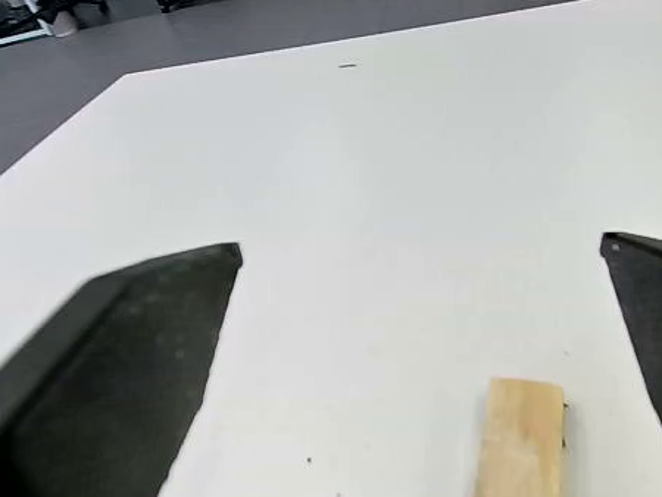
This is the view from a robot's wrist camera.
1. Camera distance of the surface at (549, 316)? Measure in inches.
Approx. 7.5 in
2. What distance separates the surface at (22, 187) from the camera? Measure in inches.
Approx. 17.5 in
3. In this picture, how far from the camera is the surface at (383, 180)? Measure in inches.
Approx. 11.8 in
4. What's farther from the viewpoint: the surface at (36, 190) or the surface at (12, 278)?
The surface at (36, 190)
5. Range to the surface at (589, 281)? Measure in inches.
Approx. 7.7 in
